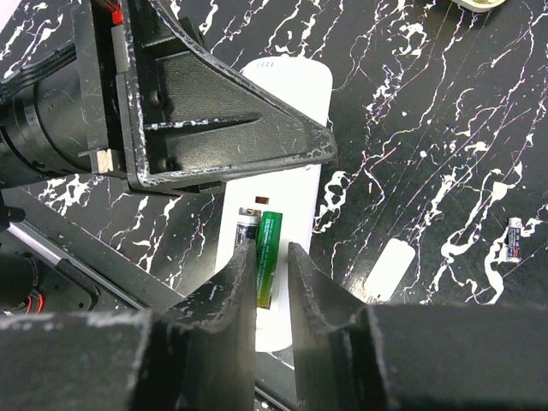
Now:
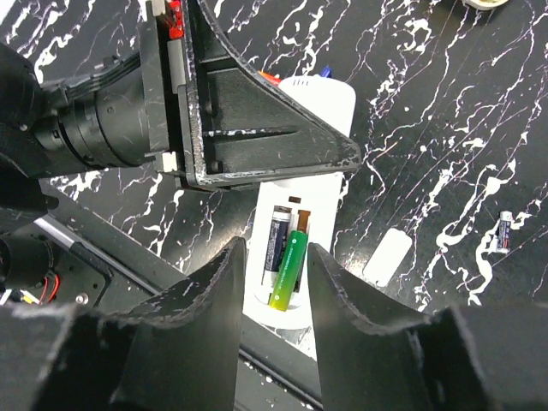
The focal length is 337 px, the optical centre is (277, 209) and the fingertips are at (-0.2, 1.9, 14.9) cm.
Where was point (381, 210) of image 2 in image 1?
[381, 219]
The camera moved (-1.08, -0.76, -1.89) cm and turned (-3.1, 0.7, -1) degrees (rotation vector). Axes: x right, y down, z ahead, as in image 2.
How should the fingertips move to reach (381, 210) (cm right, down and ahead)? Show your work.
Same point in image 1: (381, 219)
Lens distortion: small
Without the rotation = (381, 219) rotated by (3.1, -0.7, 1) degrees = (376, 203)
Parallax in y = 203 - 210 = -7 px, too small to triangulate
Estimated depth: about 36.4 cm
Right of the camera = (x - centre x) * depth / focal length = (381 - 277) * 36.4 / 337 = 11.2 cm
Down from the camera = (y - centre y) * depth / focal length = (210 - 209) * 36.4 / 337 = 0.1 cm
From the fingertips = (right, down, depth) - fingertips = (11.2, 0.1, 36.4) - (-0.2, 1.9, 14.9) = (11.4, -1.8, 21.5) cm
Would the fingertips close on that exact spot? no
